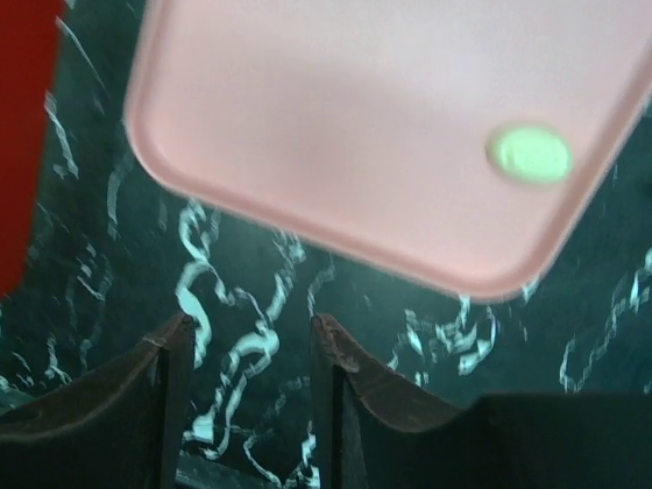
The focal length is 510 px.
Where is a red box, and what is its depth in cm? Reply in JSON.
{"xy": [5, 48], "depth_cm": 21.2}
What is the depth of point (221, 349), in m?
0.301
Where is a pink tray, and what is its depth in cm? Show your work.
Position in the image: (324, 92)
Edges: (130, 138), (624, 138)
Span in pixels = 624 - 130 = 494 px
Physical span ≈ 23.5 cm
Distance from the camera = focal length * physical span / span in pixels = 510 * 23.5 / 494 = 24.3 cm
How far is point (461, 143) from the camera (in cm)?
24.4
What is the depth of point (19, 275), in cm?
29.4
